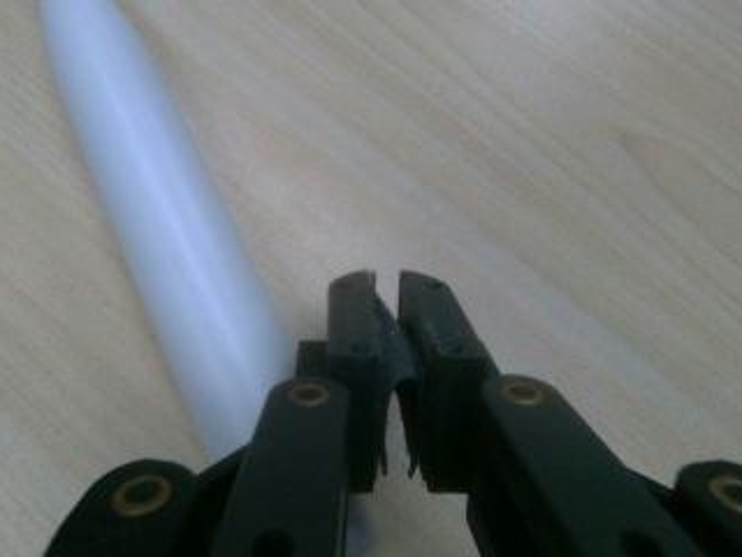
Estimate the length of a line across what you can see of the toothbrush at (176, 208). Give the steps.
Actual size: about 2.6 cm
Edges: (117, 235), (217, 191)
Size in the image = sqrt((217 - 117)^2 + (235 - 191)^2) = 109 px
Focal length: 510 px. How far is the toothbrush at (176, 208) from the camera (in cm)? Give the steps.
Depth = focal length * actual size / size in the image = 510 * 2.6 / 109 = 12.2 cm
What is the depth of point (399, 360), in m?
0.084
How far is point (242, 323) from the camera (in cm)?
9.6
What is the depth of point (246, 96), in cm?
14.3
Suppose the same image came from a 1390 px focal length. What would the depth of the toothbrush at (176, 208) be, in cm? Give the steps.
Depth = focal length * actual size / size in the image = 1390 * 2.6 / 109 = 33.2 cm
